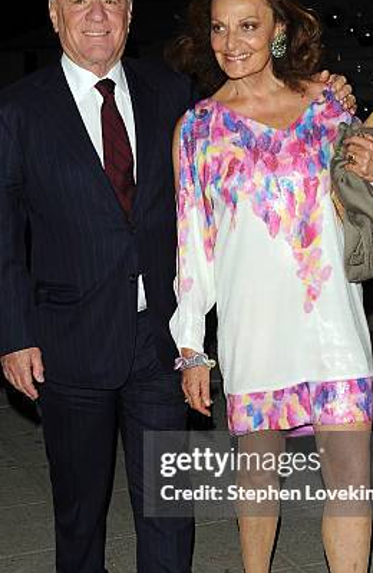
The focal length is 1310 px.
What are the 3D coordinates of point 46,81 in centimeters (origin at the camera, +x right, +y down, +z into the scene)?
(-41, -60, 386)

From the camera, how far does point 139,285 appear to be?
387cm

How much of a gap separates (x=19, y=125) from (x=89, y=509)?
1181 mm

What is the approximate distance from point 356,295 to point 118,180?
0.76 m

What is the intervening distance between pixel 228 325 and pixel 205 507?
2001 mm

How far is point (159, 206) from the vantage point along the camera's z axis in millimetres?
3866

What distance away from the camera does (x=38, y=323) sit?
3904 mm

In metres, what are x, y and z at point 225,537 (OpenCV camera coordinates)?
(0.16, 1.00, 5.22)

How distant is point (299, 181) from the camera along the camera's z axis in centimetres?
363

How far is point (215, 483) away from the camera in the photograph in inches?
236

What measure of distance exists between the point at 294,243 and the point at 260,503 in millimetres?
813

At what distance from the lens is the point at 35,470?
622 cm

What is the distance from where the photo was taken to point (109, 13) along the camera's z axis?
12.3 feet

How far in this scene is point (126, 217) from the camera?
3800 mm

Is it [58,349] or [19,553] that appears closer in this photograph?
[58,349]

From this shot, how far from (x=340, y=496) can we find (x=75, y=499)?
0.83 meters

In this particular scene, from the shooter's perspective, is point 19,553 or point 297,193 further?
point 19,553

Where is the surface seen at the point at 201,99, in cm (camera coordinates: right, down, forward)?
(5, -57, 405)

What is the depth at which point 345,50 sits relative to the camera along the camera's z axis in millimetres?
15797

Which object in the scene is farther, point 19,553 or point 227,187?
point 19,553

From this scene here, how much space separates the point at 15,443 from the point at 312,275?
337 centimetres
